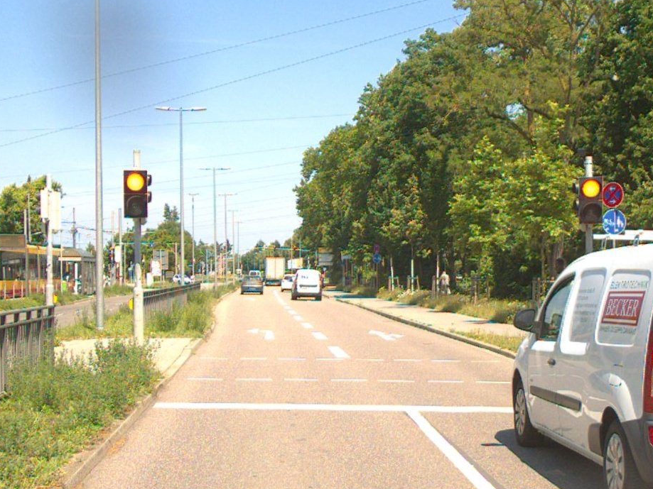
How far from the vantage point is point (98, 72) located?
26.4m

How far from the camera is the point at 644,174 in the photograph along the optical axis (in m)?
45.5

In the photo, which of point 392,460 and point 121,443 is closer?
point 392,460

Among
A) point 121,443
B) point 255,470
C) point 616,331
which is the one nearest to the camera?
point 616,331

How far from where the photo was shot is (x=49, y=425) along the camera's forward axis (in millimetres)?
10360

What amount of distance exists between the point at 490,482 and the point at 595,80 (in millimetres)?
46037

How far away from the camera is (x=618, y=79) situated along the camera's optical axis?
50.7 meters

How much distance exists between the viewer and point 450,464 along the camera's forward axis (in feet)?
30.7

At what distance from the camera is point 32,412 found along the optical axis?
34.7ft

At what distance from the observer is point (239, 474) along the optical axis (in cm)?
873

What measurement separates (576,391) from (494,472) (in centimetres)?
88

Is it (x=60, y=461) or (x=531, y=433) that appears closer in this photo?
(x=60, y=461)

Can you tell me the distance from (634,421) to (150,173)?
41.0 feet

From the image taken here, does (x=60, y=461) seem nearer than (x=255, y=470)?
Yes

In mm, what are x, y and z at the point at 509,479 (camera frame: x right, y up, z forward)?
(1403, -1721, 8766)

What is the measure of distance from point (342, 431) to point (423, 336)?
58.7 ft

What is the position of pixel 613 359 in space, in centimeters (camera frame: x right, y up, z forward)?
(197, -76, 789)

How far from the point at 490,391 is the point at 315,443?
18.3 feet

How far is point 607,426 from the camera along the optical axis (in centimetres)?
785

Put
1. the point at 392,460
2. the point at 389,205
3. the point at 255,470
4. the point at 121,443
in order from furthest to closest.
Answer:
the point at 389,205, the point at 121,443, the point at 392,460, the point at 255,470

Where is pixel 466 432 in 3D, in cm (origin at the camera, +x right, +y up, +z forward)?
(138, -177, 1124)

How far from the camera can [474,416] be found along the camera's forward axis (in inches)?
487

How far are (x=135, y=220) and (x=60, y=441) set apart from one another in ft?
31.1
